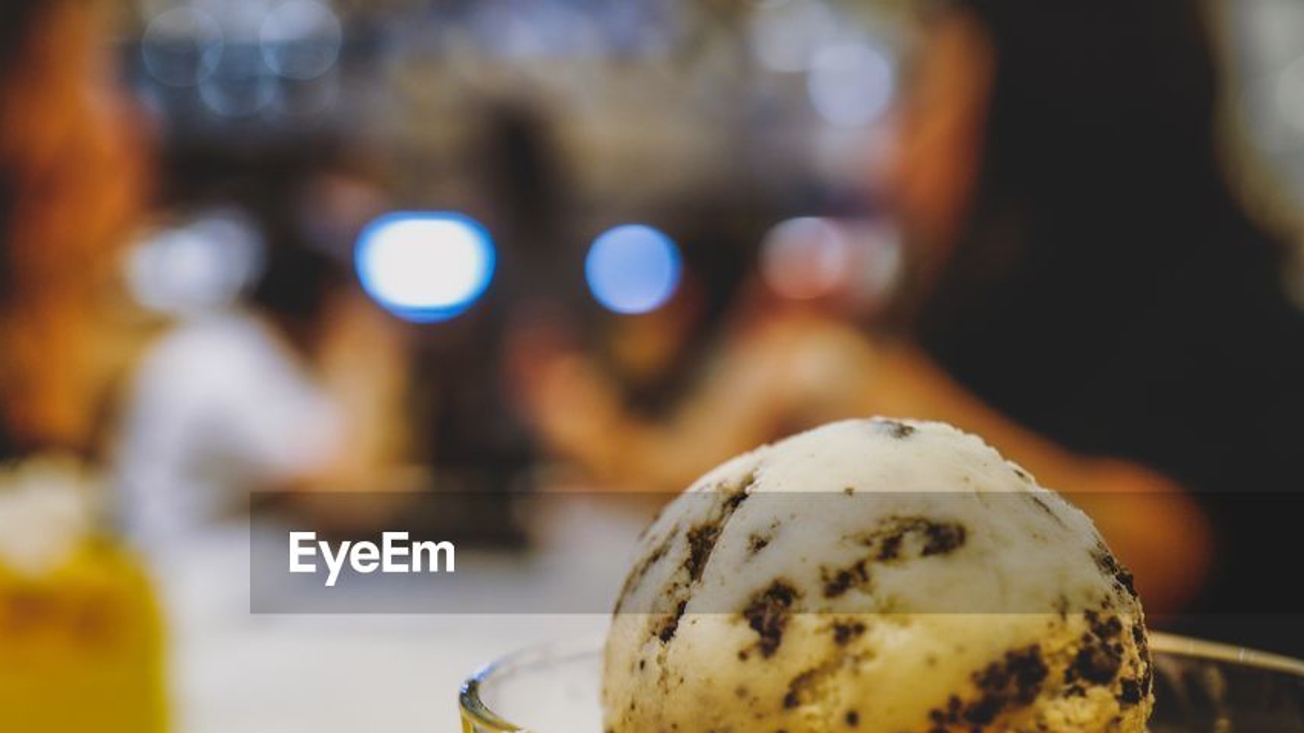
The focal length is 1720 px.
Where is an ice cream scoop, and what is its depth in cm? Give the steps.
Position in the image: (881, 635)
Edge pixels: (622, 592), (1148, 675)
Apparent size = √((1148 − 622)² + (675 − 592)²) = 533 px
Real size ≈ 5.9 cm
Depth = focal length × real size / apparent size = 1720 × 5.9 / 533 = 19.0 cm
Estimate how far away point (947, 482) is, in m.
0.196
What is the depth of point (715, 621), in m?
0.195
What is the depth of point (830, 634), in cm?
18.7
